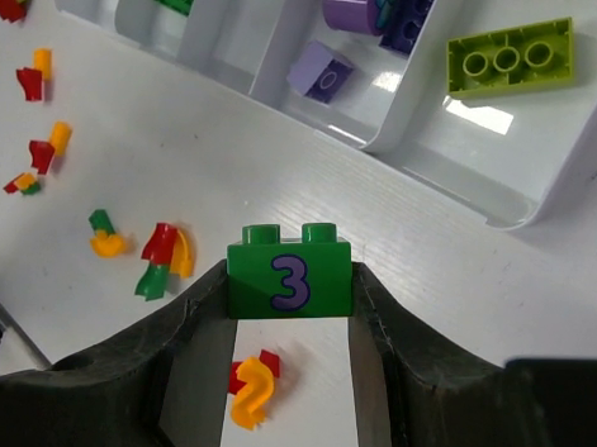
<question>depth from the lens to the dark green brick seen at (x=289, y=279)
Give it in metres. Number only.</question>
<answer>0.136</answer>
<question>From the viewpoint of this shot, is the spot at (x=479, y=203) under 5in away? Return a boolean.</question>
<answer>false</answer>
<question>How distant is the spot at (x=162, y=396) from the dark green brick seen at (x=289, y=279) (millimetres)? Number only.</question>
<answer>65</answer>
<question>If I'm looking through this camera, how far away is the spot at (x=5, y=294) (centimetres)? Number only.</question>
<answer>59.3</answer>
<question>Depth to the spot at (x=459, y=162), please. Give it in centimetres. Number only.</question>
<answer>29.6</answer>
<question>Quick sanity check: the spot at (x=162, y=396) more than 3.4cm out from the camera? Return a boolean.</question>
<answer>true</answer>
